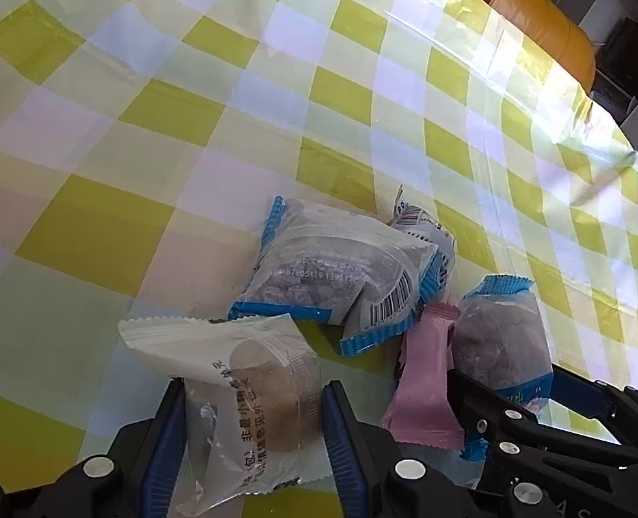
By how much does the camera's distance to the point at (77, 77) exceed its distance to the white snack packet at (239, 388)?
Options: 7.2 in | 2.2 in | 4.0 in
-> 4.0 in
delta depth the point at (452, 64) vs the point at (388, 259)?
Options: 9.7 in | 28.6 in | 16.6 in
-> 9.7 in
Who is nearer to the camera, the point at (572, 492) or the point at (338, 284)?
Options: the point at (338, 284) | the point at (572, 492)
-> the point at (572, 492)
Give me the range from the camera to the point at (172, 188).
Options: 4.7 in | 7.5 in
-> 7.5 in
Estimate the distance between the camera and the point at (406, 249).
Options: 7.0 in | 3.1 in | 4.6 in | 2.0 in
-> 7.0 in
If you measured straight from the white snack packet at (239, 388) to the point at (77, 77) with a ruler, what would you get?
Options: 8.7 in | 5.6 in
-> 8.7 in
